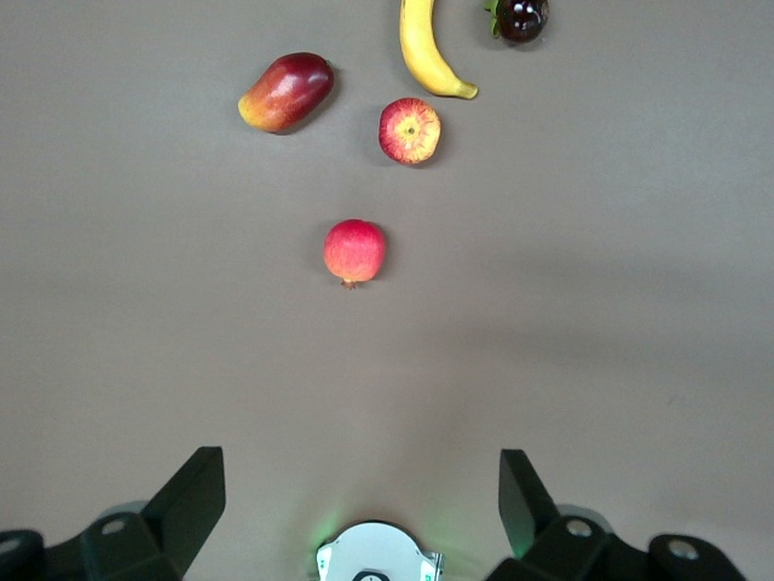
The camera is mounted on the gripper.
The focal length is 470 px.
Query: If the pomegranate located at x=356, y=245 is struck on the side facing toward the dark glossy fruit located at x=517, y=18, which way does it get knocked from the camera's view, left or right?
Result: Left
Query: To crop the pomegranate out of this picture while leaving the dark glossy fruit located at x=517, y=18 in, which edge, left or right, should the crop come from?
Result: Left
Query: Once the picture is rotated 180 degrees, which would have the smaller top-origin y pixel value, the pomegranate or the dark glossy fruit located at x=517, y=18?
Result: The pomegranate
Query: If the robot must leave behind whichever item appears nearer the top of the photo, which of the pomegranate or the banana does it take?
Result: The pomegranate
